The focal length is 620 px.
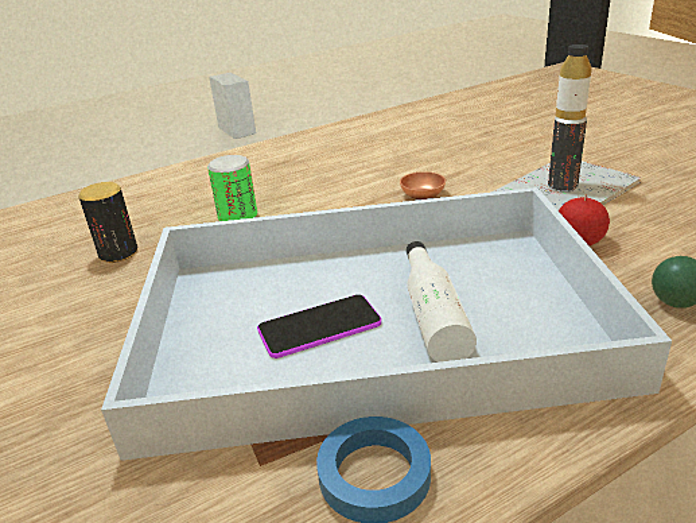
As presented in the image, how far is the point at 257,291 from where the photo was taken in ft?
3.029

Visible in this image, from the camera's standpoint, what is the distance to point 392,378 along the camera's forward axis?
64.2cm

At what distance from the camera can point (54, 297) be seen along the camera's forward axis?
95.7 cm

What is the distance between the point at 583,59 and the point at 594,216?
0.274 m

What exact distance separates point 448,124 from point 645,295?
77.1cm

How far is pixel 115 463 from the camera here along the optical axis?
26.09 inches

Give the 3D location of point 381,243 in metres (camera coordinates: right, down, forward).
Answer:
(0.055, -0.030, 1.008)

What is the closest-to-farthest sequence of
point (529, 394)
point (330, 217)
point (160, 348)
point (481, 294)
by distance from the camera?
point (529, 394), point (160, 348), point (481, 294), point (330, 217)

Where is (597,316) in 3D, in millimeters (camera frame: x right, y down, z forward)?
(326, 71, 803)

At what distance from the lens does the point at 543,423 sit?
2.185 feet

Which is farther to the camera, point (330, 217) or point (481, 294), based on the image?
point (330, 217)

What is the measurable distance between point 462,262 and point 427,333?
0.794ft

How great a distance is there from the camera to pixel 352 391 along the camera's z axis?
25.44 inches

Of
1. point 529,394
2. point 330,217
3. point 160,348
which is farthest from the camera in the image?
point 330,217

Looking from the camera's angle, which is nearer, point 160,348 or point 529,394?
point 529,394

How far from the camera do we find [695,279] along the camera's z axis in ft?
2.556

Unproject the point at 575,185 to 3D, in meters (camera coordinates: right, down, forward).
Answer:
(0.411, -0.137, 1.112)

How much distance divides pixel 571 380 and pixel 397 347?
8.54 inches

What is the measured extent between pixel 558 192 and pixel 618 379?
1.710 feet

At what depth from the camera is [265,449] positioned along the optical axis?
26.10 inches

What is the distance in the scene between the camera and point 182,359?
0.800m

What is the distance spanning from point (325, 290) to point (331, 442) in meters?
0.315
